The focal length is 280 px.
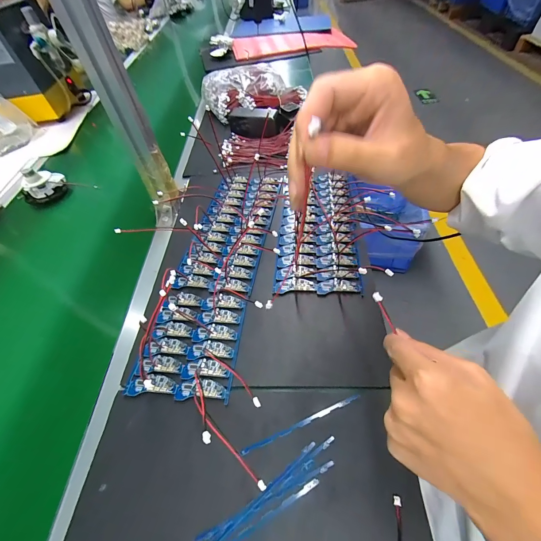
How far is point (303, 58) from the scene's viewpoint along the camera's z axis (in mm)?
1090

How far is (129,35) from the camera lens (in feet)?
4.515

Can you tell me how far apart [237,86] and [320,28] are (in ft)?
2.550

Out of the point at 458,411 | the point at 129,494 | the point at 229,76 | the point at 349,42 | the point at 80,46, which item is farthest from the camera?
the point at 349,42

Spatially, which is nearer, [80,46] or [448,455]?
[448,455]

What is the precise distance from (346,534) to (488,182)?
0.391 metres

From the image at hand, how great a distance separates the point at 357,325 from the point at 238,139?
1.887ft

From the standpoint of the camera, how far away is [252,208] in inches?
22.76

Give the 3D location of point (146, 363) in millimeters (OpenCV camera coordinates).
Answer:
(-170, 127, 388)

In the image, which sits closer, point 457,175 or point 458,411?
point 458,411

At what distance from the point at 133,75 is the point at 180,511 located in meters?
2.596

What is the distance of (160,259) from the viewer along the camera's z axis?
0.522 meters

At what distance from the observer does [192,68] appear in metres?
2.046

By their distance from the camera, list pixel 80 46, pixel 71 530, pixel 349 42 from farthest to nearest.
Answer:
1. pixel 349 42
2. pixel 80 46
3. pixel 71 530

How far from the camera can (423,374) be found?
0.595 feet

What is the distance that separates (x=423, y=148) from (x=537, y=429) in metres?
0.245

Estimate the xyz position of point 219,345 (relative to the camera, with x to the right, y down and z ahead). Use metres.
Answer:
(-0.071, 0.106, 0.397)

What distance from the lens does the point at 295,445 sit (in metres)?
0.324

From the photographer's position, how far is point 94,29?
36.4 cm

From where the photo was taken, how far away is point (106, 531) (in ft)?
0.975

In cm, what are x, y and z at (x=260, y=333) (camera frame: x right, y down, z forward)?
(-1.5, 9.2, 41.6)

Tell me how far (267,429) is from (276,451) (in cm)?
2.5

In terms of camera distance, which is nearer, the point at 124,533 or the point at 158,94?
the point at 124,533
